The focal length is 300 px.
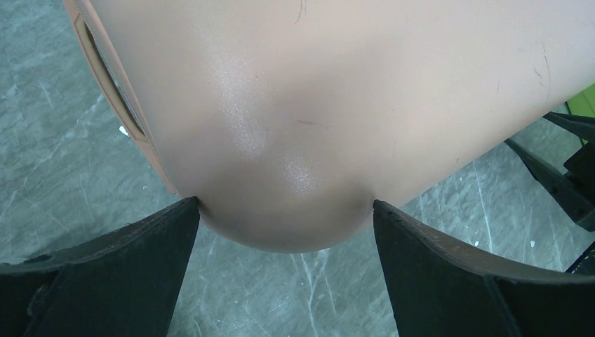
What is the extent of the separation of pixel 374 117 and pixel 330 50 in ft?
0.127

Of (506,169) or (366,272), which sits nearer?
(366,272)

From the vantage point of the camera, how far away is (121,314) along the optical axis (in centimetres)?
8.5

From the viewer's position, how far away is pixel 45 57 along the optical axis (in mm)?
311

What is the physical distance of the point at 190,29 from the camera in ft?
0.419

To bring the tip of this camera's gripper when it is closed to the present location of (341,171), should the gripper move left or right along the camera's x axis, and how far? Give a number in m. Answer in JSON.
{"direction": "right", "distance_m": 0.028}

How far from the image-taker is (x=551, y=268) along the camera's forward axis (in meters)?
0.466

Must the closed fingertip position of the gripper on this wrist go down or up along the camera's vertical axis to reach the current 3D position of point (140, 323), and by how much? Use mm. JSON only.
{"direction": "down", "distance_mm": 32}

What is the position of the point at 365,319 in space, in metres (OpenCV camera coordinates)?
(0.087, 0.188, 0.379)

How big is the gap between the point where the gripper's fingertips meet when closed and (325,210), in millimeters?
21

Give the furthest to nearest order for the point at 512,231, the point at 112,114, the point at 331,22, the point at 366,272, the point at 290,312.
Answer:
1. the point at 512,231
2. the point at 366,272
3. the point at 290,312
4. the point at 112,114
5. the point at 331,22

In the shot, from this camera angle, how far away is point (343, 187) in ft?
0.495

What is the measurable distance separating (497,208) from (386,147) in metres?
0.396

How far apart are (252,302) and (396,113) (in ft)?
0.922

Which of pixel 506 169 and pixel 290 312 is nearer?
pixel 290 312

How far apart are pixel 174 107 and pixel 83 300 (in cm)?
8.8

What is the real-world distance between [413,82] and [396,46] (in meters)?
0.020

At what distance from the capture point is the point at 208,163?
0.463ft

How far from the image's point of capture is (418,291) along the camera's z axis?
0.309ft

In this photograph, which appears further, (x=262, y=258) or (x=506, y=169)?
(x=506, y=169)

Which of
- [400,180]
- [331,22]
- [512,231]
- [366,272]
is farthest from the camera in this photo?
[512,231]

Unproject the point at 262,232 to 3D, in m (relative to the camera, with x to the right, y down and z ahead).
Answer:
(-0.017, 0.031, 0.152)

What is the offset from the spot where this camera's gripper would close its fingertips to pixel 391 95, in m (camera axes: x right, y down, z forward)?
(0.054, -0.055, 0.002)

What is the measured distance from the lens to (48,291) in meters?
0.060

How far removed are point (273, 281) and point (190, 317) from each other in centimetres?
9.7

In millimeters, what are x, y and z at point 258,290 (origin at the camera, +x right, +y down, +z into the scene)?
(-44, 138, 347)

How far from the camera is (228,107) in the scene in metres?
0.134
